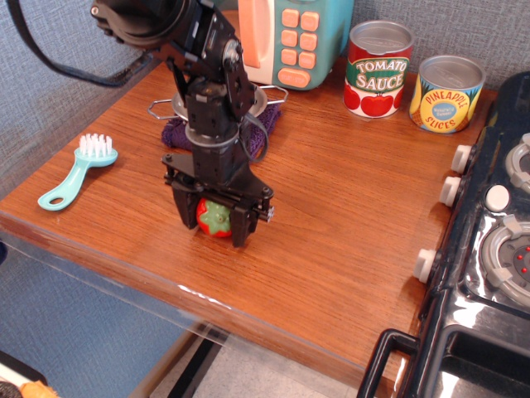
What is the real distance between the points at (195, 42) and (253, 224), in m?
0.189
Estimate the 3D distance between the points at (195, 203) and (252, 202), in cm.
6.9
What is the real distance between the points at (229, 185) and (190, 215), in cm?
6.5
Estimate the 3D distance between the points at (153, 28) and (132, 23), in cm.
1.0
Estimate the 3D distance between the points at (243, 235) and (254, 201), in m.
0.035
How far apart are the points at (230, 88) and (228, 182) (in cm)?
9.0
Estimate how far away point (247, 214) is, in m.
0.399
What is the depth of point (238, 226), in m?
0.413
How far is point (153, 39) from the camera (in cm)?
24.9
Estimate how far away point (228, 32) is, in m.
0.311
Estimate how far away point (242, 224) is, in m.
0.408
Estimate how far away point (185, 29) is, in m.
0.277
